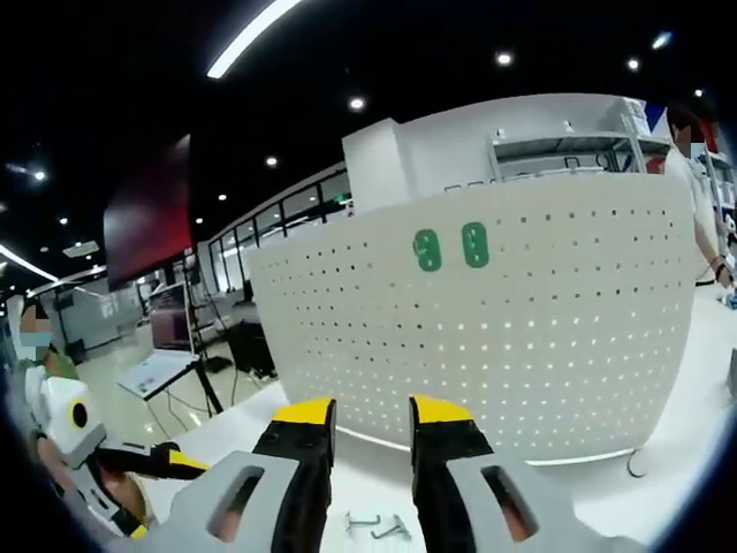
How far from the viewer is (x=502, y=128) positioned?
1950 millimetres

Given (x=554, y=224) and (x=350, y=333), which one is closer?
(x=554, y=224)

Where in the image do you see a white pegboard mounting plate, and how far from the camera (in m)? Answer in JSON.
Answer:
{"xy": [518, 334], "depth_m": 0.217}

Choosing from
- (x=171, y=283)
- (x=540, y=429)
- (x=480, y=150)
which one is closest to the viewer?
(x=540, y=429)

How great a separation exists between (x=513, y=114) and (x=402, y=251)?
283.7cm

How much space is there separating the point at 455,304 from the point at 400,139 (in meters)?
2.772

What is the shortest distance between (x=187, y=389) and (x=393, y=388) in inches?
115.59

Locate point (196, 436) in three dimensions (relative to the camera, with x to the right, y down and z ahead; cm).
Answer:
(-41.9, 35.9, 37.8)

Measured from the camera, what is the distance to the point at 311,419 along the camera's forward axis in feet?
0.259

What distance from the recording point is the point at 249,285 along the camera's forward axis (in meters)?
2.712

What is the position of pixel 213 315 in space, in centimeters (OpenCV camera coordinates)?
(-330.2, 62.9, 425.8)

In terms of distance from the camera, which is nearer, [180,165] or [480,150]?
[180,165]

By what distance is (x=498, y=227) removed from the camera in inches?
8.14

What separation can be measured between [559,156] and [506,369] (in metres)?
2.696

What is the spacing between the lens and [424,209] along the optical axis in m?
0.242

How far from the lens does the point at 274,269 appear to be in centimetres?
39.9

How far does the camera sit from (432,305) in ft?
0.861

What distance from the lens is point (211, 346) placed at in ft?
11.877
